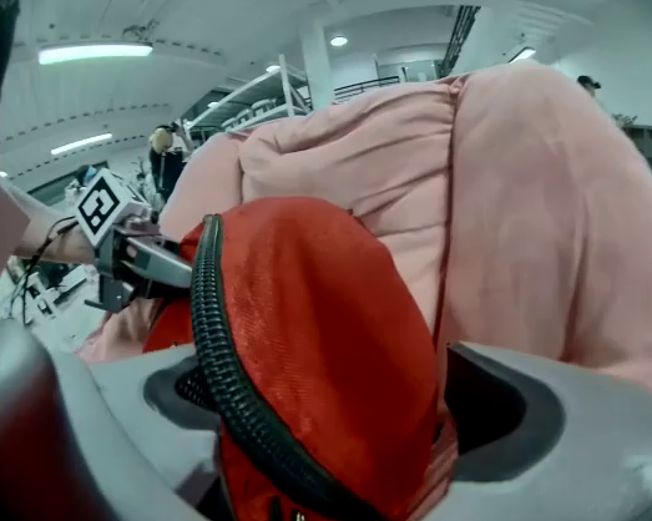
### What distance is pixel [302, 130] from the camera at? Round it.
0.24 metres

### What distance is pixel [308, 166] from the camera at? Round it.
0.24 metres

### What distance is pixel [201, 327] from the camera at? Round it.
0.07 metres

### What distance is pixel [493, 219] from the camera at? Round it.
0.11 metres

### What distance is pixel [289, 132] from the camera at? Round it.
0.25 metres

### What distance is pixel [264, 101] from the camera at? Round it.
1.80 metres

